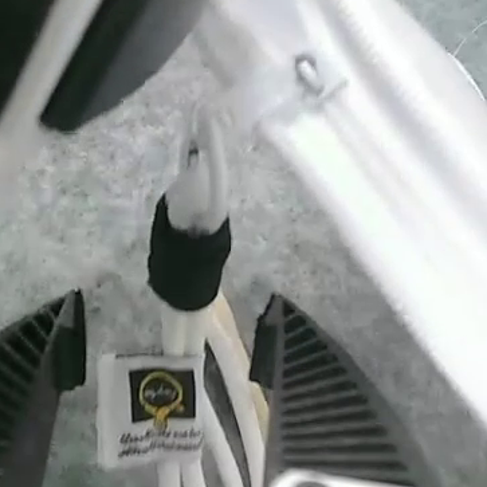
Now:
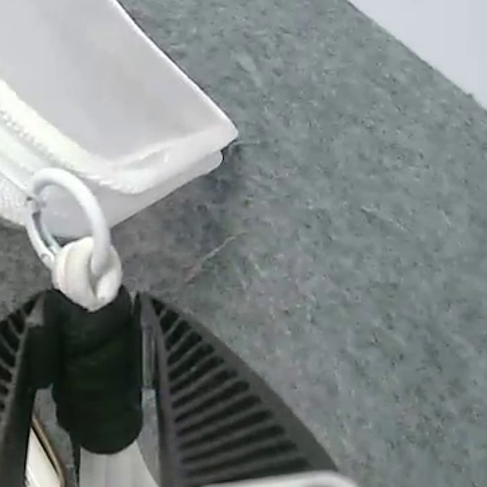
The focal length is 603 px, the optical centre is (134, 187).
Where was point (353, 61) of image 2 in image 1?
out of view
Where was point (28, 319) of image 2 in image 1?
on the gripper
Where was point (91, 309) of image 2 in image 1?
moved
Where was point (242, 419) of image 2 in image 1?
on the gripper
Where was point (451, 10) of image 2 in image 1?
out of view
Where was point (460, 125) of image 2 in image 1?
out of view
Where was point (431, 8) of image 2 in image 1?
out of view
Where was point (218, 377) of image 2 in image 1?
on the gripper
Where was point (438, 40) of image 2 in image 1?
out of view
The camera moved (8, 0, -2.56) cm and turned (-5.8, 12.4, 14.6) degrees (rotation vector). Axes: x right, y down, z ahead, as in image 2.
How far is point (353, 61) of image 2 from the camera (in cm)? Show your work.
In image 1: out of view, so can't triangulate
Estimated depth ≈ 41.1 cm
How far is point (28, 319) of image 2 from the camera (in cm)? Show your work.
In image 1: it moves with the camera, so can't triangulate
Estimated depth ≈ 11.6 cm
